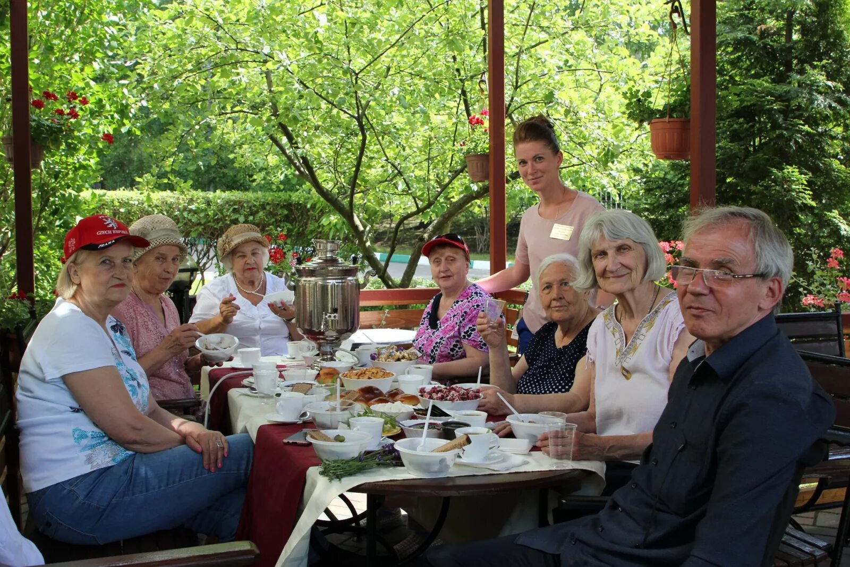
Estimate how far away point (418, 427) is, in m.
2.191
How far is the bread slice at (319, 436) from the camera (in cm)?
207.4
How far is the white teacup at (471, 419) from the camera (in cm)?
231.2
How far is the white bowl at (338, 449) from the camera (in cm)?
199.4
